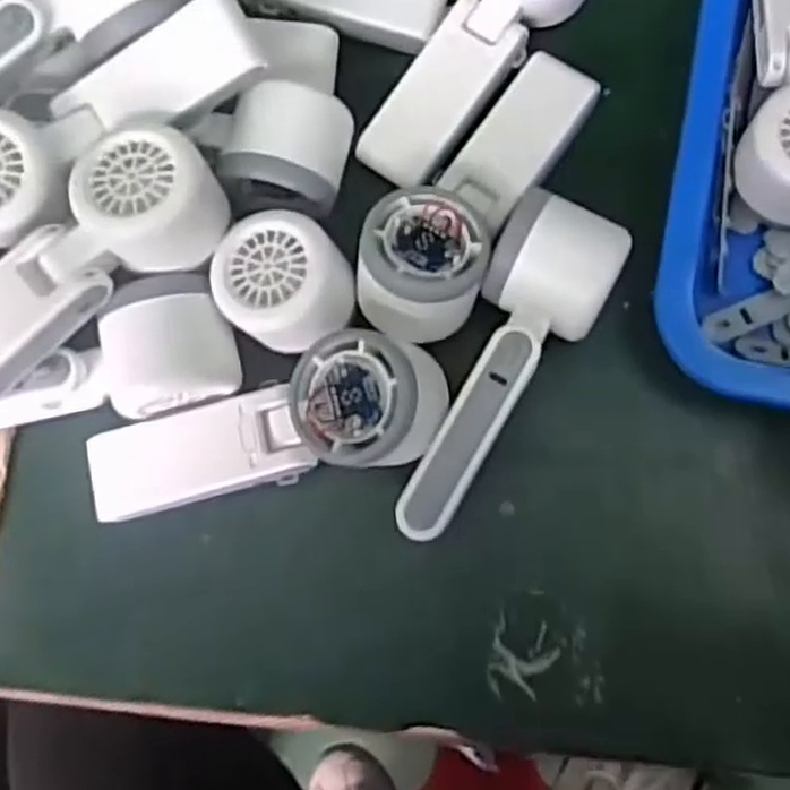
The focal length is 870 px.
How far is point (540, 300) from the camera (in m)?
0.374
